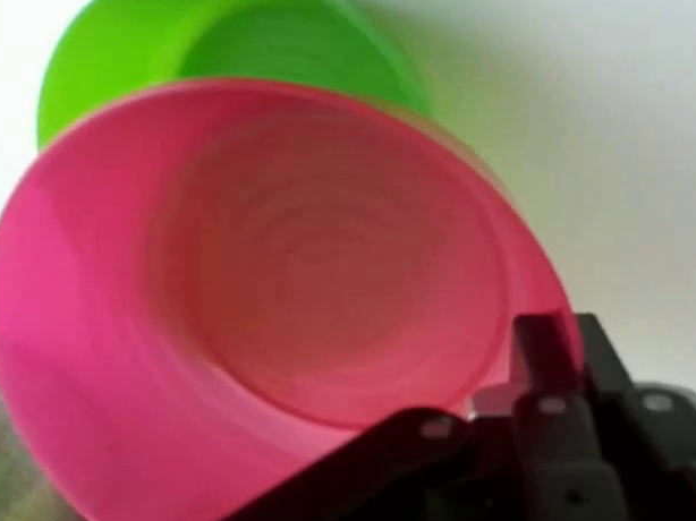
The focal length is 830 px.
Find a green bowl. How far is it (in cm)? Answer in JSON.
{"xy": [198, 18], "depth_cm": 25.3}
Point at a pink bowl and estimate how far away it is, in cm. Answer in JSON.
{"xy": [269, 270], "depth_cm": 20.4}
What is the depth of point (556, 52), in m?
0.239
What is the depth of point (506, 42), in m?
0.241
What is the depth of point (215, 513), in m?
0.206
